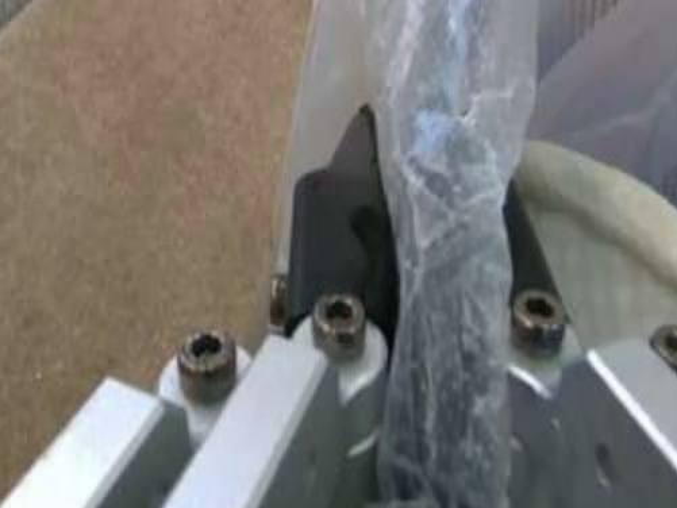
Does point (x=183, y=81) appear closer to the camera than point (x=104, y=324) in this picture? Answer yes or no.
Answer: no
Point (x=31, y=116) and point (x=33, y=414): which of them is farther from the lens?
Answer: point (x=31, y=116)
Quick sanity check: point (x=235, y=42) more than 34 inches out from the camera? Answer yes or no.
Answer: no
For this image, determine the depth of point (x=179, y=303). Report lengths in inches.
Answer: 17.8
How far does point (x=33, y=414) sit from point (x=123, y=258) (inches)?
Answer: 3.8
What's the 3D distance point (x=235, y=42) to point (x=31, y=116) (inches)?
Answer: 7.2
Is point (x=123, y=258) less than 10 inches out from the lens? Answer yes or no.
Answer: no
